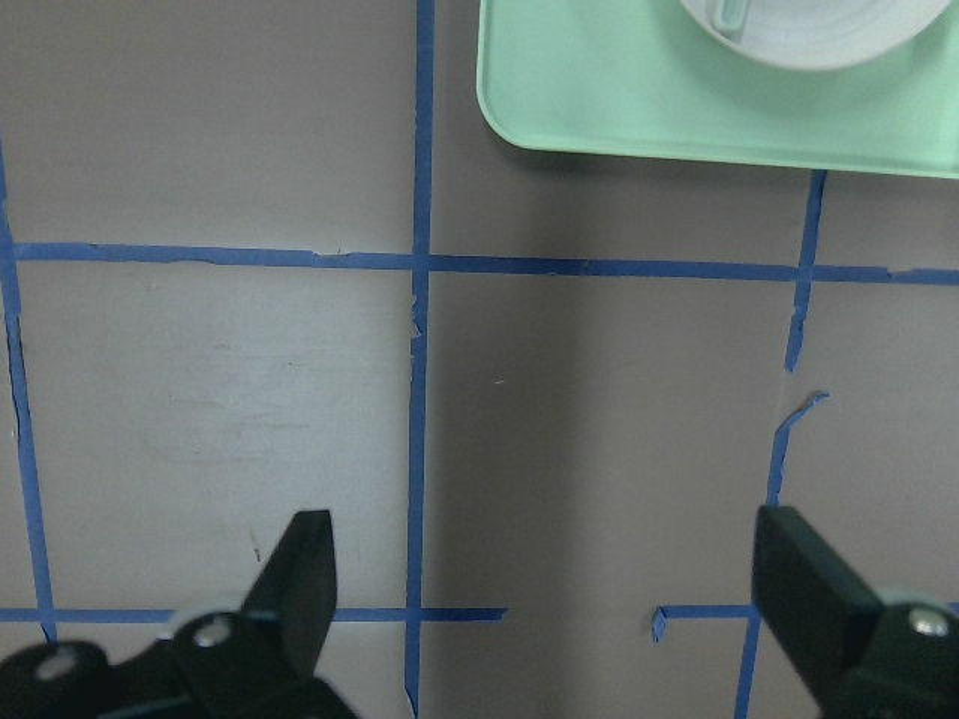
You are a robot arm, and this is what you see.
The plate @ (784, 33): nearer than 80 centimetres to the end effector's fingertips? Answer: yes
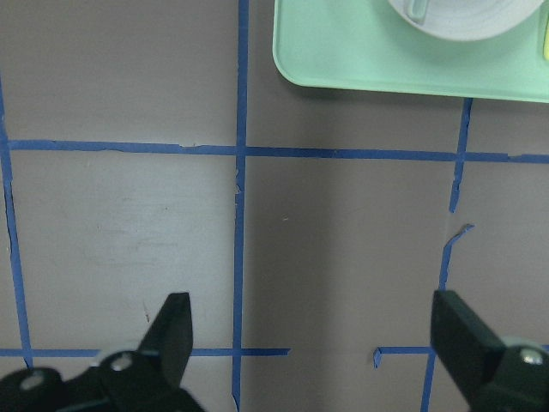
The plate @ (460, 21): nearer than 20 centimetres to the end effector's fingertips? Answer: no
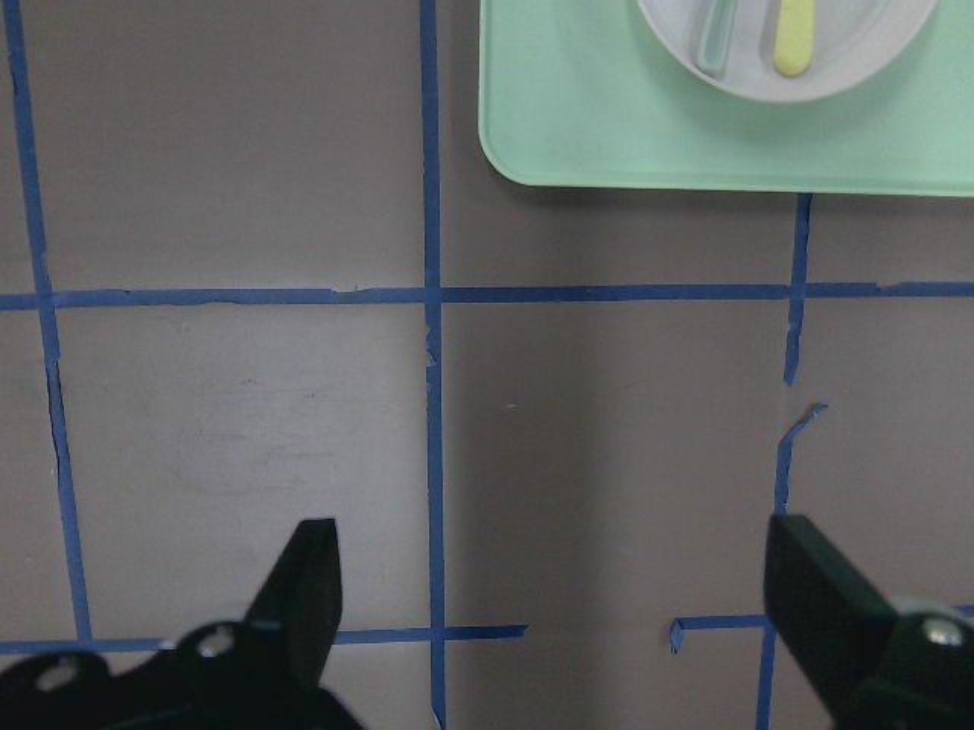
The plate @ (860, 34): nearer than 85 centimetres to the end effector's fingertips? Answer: yes
